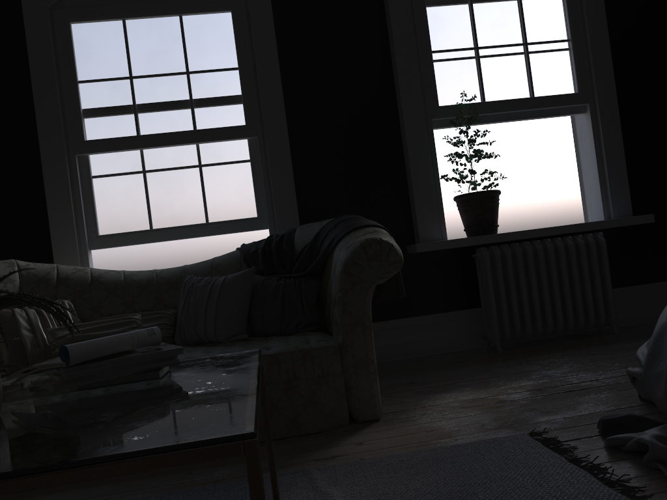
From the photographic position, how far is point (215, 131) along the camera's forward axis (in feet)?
14.6

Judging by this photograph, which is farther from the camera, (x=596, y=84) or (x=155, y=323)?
(x=596, y=84)

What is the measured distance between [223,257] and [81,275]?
3.05 feet

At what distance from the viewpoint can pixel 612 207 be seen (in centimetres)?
480

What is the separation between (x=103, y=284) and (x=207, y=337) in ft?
2.92

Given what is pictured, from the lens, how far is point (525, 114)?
482 cm

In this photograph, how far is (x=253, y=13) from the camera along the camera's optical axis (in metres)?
4.49

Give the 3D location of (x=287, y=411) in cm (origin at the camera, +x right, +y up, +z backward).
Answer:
(-23, -76, -291)

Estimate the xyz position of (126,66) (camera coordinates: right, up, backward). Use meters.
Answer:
(-1.58, 1.50, -4.42)

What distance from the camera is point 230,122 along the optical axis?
4.50 m

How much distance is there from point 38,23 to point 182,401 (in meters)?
4.12

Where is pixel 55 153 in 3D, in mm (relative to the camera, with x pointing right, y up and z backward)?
(-2068, 804, -4288)

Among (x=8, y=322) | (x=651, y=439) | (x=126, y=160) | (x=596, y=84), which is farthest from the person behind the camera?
(x=596, y=84)

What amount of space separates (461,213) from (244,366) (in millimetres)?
3279

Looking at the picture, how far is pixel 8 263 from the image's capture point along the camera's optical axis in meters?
3.67

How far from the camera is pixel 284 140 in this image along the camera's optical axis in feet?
14.7

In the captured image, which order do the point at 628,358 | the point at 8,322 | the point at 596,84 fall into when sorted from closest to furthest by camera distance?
1. the point at 8,322
2. the point at 628,358
3. the point at 596,84

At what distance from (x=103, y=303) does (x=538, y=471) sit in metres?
2.84

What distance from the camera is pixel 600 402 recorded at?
279 centimetres

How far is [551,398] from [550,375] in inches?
21.1

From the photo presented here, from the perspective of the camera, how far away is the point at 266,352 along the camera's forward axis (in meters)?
2.96

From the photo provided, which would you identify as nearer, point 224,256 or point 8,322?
point 8,322

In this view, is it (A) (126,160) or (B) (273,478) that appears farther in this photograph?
(A) (126,160)
